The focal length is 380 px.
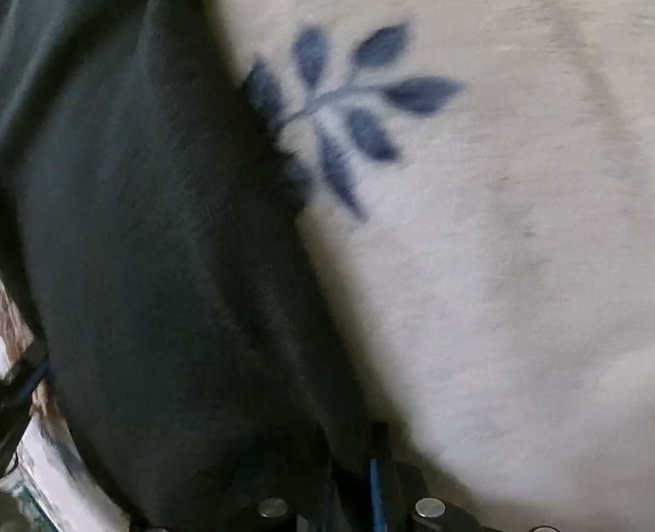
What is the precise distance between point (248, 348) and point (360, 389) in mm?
34

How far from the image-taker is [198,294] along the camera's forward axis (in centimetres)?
10.6

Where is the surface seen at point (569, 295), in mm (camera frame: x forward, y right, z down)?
(69, 52, 4)

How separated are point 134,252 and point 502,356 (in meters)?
0.113

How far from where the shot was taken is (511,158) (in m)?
0.069

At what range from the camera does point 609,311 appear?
0.216 feet

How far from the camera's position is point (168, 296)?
0.112m

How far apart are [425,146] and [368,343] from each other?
4.9 centimetres

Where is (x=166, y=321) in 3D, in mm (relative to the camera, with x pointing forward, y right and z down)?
(115, -53, 16)

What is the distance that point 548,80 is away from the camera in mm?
61

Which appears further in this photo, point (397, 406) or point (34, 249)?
point (34, 249)

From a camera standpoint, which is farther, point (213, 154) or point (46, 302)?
point (46, 302)

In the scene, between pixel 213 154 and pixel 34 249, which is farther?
pixel 34 249

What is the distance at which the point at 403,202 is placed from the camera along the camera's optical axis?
82 millimetres

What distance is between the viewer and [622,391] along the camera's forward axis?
2.64 inches

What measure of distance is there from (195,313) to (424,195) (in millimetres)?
73

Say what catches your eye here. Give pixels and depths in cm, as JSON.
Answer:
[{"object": "blanket", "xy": [568, 225], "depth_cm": 6.7}]

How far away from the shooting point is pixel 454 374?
85mm
